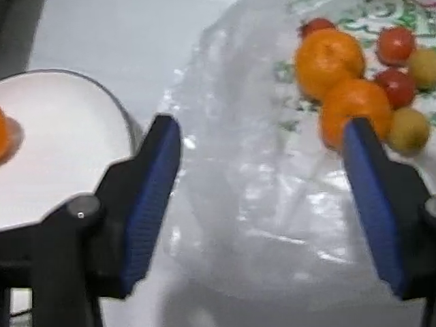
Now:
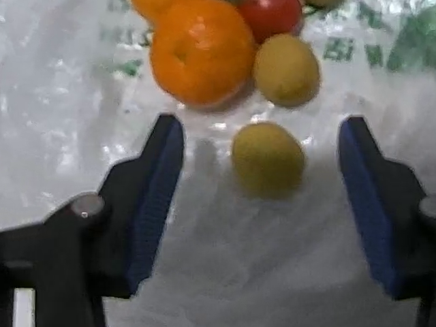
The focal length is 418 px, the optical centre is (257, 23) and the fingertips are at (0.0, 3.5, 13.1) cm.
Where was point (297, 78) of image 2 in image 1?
[412, 136]
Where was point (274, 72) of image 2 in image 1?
[399, 132]
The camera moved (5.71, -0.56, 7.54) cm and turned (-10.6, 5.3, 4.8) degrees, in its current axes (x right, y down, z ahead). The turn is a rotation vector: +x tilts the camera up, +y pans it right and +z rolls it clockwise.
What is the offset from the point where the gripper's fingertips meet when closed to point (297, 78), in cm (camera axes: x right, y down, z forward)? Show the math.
Same point in image 1: (412, 136)
Lens distortion: too large to triangulate
Depth by eye ~ 14.9 cm
Right of the camera = (x - centre x) * depth / focal length = (297 - 257) * 14.9 / 418 = 1.4 cm
Down from the camera = (y - centre y) * depth / focal length = (78 - 23) * 14.9 / 418 = 2.0 cm
From the fingertips = (right, down, depth) - fingertips = (1.4, 2.0, 14.9) - (0.0, 3.5, 13.1) = (1.4, -1.5, 1.8) cm
If I closed now, would that point be between the fingertips? no
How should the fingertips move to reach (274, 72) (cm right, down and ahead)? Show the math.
Same point in image 1: (399, 132)
Lens distortion: too large to triangulate
Depth by eye ~ 15.0 cm
Right of the camera = (x - centre x) * depth / focal length = (274 - 257) * 15.0 / 418 = 0.6 cm
Down from the camera = (y - centre y) * depth / focal length = (72 - 23) * 15.0 / 418 = 1.8 cm
From the fingertips = (right, down, depth) - fingertips = (0.6, 1.8, 15.0) - (0.0, 3.5, 13.1) = (0.6, -1.7, 1.9) cm
If I closed now, would that point be between the fingertips? no
